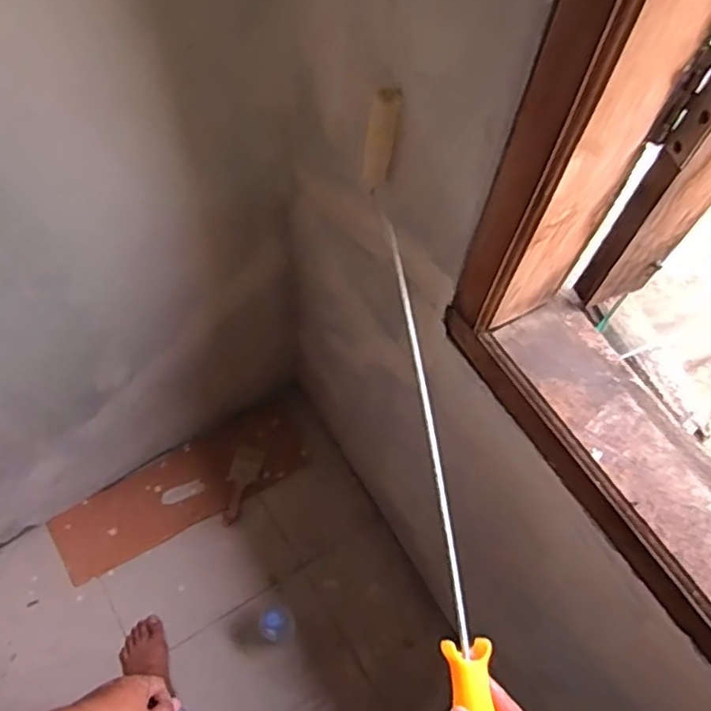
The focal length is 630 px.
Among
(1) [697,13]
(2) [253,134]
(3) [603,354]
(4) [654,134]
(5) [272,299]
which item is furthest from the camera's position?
(5) [272,299]

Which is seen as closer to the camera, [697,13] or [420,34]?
[697,13]

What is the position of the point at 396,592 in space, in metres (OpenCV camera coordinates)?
(0.085, 0.498, 1.290)

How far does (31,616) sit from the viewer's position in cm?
127.3

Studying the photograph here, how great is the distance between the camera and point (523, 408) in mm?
621

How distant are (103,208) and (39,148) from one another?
111 mm

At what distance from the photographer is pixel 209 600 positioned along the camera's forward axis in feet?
4.32

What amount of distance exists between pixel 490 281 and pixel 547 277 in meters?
0.05

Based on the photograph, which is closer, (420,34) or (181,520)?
(420,34)

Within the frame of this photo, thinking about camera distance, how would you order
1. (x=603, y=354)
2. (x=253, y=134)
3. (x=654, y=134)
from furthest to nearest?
(x=253, y=134), (x=603, y=354), (x=654, y=134)

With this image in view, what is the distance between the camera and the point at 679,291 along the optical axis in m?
1.07

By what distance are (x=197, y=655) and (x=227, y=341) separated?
2.199 feet

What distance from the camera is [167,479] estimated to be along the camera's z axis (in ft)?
4.65

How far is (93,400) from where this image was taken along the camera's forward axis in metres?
1.12

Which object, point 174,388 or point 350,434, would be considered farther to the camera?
point 350,434

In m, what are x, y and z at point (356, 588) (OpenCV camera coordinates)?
(0.001, 0.502, 1.316)

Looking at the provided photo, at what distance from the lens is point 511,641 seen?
950mm

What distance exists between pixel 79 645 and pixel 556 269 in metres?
1.25

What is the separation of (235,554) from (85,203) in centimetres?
86.1

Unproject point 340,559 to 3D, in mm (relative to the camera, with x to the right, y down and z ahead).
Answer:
(-34, 450, 1350)

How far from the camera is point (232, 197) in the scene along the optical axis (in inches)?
36.01

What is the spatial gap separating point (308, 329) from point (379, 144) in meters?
0.75

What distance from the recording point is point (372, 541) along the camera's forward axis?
53.10 inches
